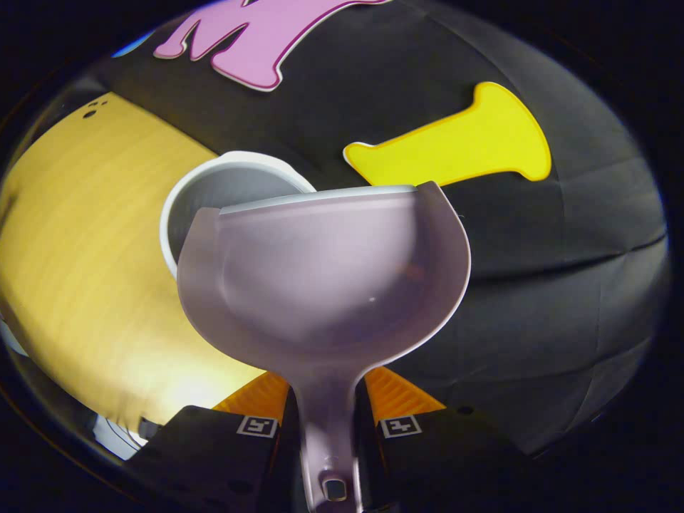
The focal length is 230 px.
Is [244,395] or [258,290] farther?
[258,290]

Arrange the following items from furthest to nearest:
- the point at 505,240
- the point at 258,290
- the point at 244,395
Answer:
the point at 505,240, the point at 258,290, the point at 244,395

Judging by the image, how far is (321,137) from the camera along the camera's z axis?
0.326m

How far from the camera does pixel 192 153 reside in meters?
0.418

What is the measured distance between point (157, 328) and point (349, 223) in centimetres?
40.0

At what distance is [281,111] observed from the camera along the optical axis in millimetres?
290

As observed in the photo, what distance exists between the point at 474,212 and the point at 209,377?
24.18 inches

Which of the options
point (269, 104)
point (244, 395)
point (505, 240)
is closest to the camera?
point (244, 395)

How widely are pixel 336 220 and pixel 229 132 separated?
1.282 feet

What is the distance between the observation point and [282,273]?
16.7cm

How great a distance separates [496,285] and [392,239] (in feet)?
1.526

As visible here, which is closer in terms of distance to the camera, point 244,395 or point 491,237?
point 244,395

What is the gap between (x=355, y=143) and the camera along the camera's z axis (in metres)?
0.318

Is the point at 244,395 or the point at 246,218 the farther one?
the point at 246,218

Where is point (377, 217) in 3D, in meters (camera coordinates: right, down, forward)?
(0.029, -0.035, 0.176)

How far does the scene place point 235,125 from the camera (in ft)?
1.109

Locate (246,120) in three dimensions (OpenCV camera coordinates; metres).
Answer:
(-0.171, -0.286, 0.322)

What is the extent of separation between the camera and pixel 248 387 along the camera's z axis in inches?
3.70

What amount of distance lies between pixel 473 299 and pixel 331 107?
0.561 meters

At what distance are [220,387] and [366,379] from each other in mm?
403

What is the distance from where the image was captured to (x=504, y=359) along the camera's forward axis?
491mm

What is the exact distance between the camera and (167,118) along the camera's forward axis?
1.124 ft

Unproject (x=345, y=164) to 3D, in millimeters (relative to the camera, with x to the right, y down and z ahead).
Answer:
(9, -181, 370)
